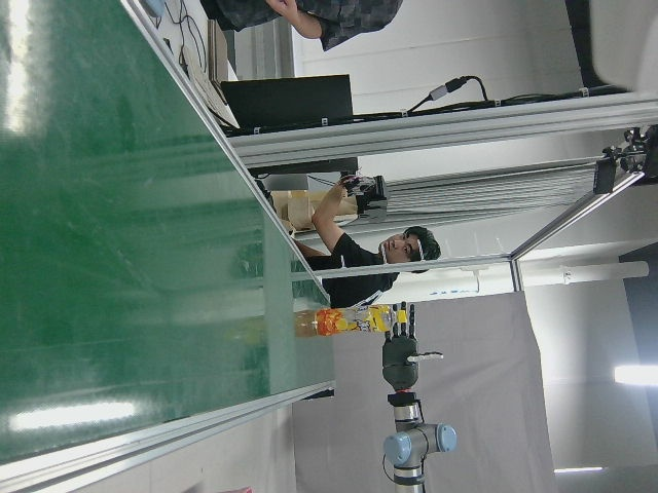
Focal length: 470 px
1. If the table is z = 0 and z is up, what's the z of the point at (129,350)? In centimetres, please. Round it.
around 0 cm
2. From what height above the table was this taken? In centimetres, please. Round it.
around 13 cm
